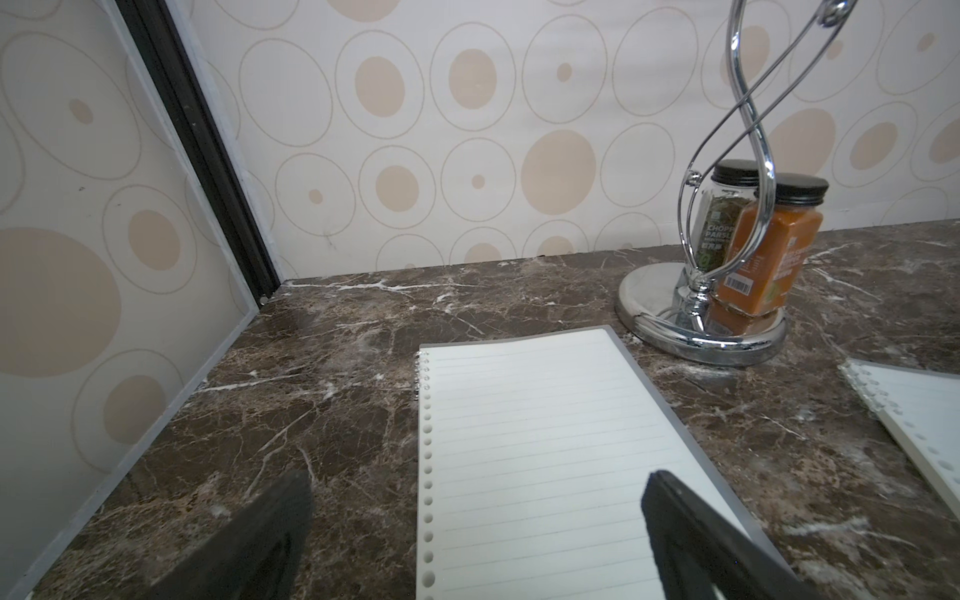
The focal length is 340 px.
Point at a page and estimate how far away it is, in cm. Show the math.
Position in the image: (548, 434)
Opposite edges: (419, 465), (697, 462)
Span in pixels = √((697 - 419)² + (465 - 462)²) = 278 px
True span ≈ 18.3 cm
Distance = focal length × true span / span in pixels = 340 × 18.3 / 278 = 22.4 cm
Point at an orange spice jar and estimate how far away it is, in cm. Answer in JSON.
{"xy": [751, 290], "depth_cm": 29.1}
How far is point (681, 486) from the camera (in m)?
0.085
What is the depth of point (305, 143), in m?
0.428
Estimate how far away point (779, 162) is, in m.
0.479
